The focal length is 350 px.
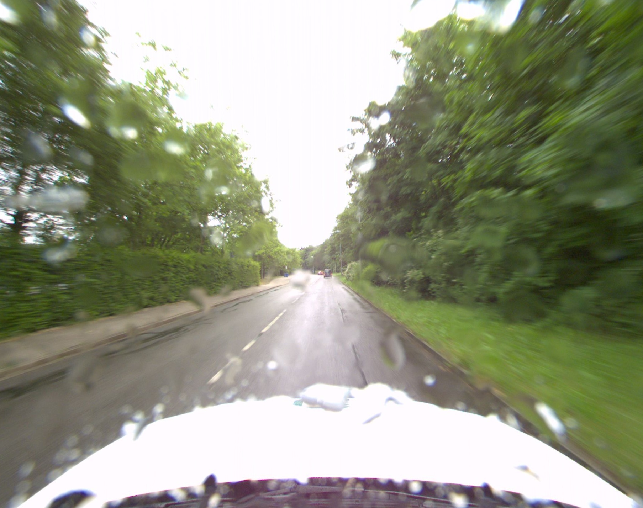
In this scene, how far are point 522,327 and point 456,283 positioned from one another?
3980 mm

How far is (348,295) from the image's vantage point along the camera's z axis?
20.2 m

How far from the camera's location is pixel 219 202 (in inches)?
882

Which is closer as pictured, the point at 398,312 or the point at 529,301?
the point at 529,301

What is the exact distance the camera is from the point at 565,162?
16.3 feet

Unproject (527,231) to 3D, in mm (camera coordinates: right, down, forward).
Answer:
(3818, -410, 6501)

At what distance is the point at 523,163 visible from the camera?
5.47m

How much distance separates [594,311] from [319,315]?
7508 millimetres

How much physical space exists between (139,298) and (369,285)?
1507 cm

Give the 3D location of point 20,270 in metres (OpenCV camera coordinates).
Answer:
(-7.22, 0.41, 8.16)

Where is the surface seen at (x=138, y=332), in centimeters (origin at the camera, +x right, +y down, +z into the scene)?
(-491, 210, 911)

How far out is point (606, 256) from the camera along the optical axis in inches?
247

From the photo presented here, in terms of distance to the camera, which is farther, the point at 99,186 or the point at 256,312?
the point at 256,312

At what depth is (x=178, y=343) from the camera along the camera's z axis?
7.44 meters

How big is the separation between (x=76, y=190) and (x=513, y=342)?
13.9 metres

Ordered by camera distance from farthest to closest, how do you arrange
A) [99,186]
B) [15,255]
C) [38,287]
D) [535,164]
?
1. [99,186]
2. [38,287]
3. [15,255]
4. [535,164]

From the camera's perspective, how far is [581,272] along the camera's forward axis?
6672 millimetres

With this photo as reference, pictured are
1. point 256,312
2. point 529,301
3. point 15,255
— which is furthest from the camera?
point 256,312

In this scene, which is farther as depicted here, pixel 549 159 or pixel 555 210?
pixel 555 210

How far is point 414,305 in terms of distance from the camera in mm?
10802

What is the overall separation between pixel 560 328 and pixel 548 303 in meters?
1.68

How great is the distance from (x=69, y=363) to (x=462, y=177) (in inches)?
383

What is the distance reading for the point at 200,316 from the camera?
40.7 ft
